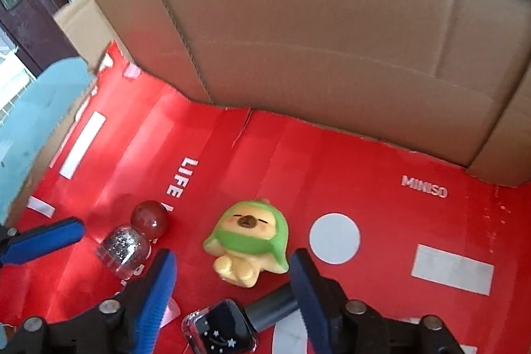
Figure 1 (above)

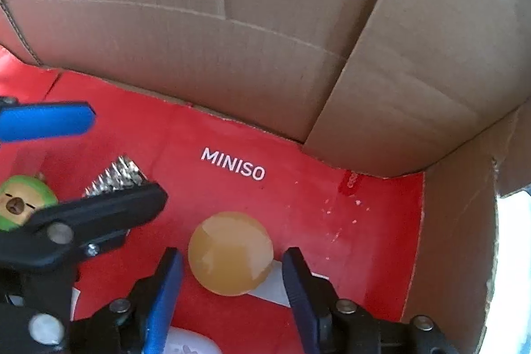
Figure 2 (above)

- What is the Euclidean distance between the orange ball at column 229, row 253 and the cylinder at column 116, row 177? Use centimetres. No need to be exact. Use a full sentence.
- The distance from the orange ball at column 229, row 253 to the cylinder at column 116, row 177 is 6 centimetres.
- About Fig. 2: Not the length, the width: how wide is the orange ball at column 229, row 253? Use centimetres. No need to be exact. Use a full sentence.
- The true width of the orange ball at column 229, row 253 is 4 centimetres.
